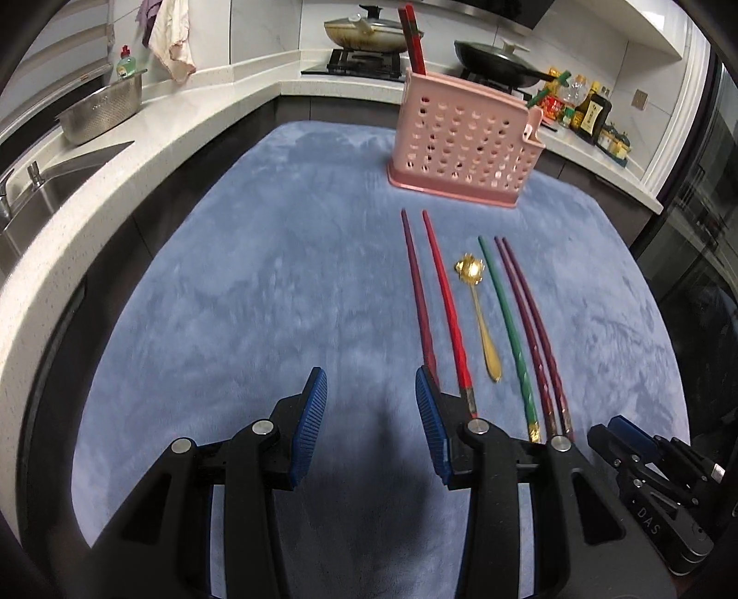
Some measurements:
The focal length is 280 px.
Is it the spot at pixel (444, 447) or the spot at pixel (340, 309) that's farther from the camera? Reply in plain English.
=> The spot at pixel (340, 309) is deeper.
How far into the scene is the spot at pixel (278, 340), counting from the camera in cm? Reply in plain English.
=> Close to 19.5 centimetres.
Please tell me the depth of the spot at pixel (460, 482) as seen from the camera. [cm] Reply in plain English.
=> The spot at pixel (460, 482) sits about 6.4 centimetres away.
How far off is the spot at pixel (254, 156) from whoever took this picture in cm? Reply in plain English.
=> Around 34.7 centimetres.
